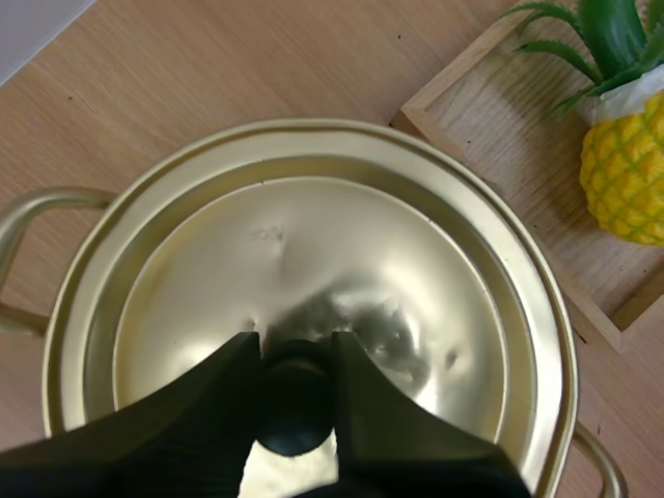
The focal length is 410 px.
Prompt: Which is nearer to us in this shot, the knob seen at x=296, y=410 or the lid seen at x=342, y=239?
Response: knob

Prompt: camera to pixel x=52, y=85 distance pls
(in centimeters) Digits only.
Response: 20.4

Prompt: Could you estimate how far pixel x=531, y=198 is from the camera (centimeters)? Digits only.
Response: 20.8

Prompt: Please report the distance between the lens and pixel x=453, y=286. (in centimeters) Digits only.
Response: 14.1

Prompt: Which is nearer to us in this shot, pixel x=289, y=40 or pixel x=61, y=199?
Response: pixel x=61, y=199

